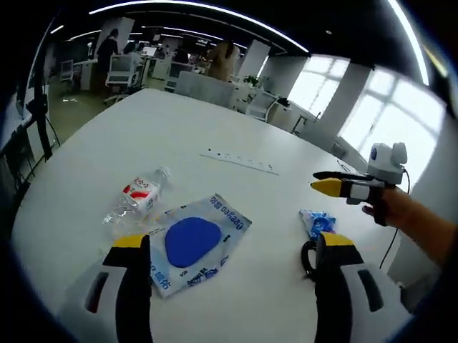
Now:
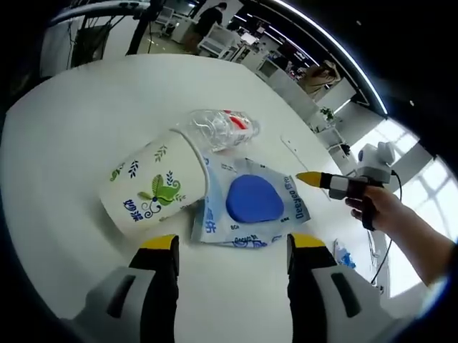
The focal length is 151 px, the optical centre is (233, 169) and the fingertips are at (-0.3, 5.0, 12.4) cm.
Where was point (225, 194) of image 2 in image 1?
[164, 253]
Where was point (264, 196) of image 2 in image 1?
[197, 231]
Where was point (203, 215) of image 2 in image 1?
[155, 281]
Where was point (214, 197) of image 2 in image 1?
[157, 261]
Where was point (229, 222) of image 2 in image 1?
[177, 272]
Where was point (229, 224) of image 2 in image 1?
[178, 274]
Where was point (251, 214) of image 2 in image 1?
[193, 254]
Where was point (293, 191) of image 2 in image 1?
[224, 207]
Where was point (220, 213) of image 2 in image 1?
[167, 270]
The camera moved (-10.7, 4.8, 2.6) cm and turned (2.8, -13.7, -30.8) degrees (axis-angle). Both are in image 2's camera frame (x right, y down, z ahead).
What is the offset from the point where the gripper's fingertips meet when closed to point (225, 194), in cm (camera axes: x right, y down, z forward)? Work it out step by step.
Same point in image 1: (164, 253)
Lens distortion: too large to triangulate
Depth ≈ 19.0 cm
Right of the camera = (x − centre x) × depth / focal length = (225 − 233) × 19.0 / 151 = -1.0 cm
Down from the camera = (y − centre y) × depth / focal length = (194 − 169) × 19.0 / 151 = 3.1 cm
Offset = (right, down, depth) − fingertips = (-1.0, 3.1, 19.0) − (-0.3, 5.0, 12.4) = (-0.7, -1.9, 6.6) cm
Between the fingers? no
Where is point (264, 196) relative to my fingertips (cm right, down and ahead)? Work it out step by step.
Same point in image 1: (197, 231)
Lens distortion: too large to triangulate
Depth ≈ 22.5 cm
Right of the camera = (x − centre x) × depth / focal length = (264 − 233) × 22.5 / 151 = 4.6 cm
Down from the camera = (y − centre y) × depth / focal length = (196 − 169) × 22.5 / 151 = 4.0 cm
Offset = (right, down, depth) − fingertips = (4.6, 4.0, 22.5) − (-0.3, 5.0, 12.4) = (4.9, -1.0, 10.1) cm
Between the fingers? no
